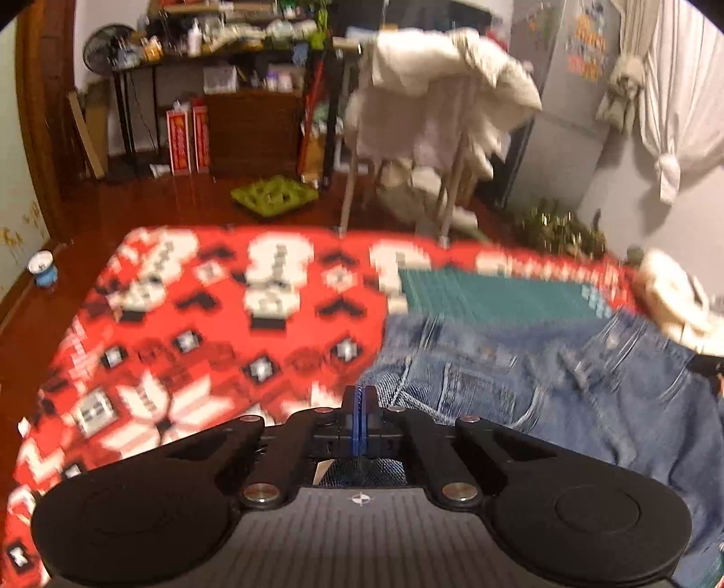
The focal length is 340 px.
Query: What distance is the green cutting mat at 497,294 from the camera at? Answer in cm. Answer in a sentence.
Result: The distance between the lens and the green cutting mat at 497,294 is 34.7 centimeters.
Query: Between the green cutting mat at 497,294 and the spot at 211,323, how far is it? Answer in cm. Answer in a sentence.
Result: The real-world distance between the spot at 211,323 and the green cutting mat at 497,294 is approximately 28.9 centimeters.
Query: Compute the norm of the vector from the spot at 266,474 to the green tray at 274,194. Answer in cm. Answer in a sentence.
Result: The green tray at 274,194 lies at a distance from the spot at 266,474 of about 147.5 centimeters.
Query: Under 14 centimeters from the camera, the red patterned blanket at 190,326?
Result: no
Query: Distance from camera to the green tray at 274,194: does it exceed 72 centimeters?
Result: yes
